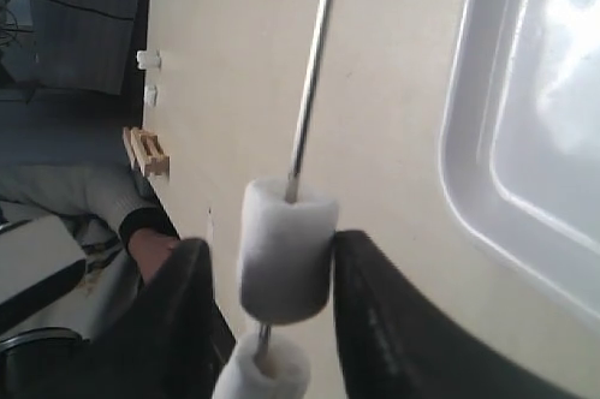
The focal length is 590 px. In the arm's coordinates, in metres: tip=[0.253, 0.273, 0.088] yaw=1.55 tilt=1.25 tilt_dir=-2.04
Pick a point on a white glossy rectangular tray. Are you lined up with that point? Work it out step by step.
White glossy rectangular tray: pixel (547, 141)
Spot straight below the gripper: (274, 285)
Error right in the image ~ -0.027 m (measured parallel to the ground, though from here the point appears right of the landing spot)
Error up in the image ~ 0.033 m
Image right, in the arm's axes = (cos(yaw), sin(yaw)) = (cos(1.55), sin(1.55)) = (0.021, 1.000)
Image up, in the arm's axes = (-sin(yaw), cos(yaw)) = (-1.000, 0.021)
Move = error right * image right + error up * image up = -0.027 * (0.021, 1.000) + 0.033 * (-1.000, 0.021) = (-0.034, -0.026) m
Goal = tip + move = (0.253, 0.273) + (-0.034, -0.026) = (0.219, 0.247) m
Length of the move = sqrt((-0.034)**2 + (-0.026)**2) = 0.043 m
Lined up (within 0.02 m)? 0.043 >= 0.02, so no
